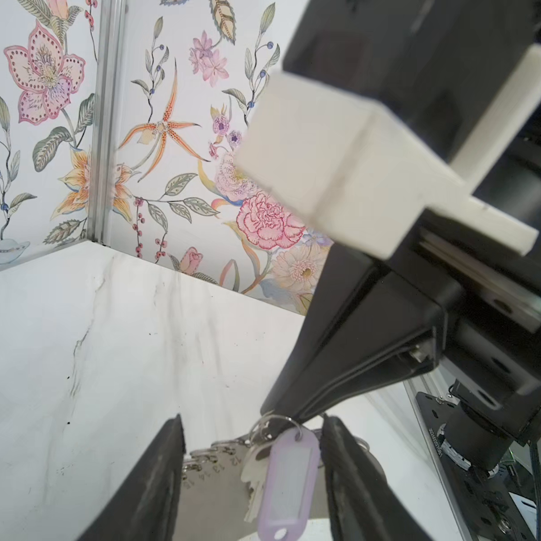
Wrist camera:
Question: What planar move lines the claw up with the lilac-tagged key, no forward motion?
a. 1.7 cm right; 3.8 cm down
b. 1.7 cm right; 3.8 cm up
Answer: a

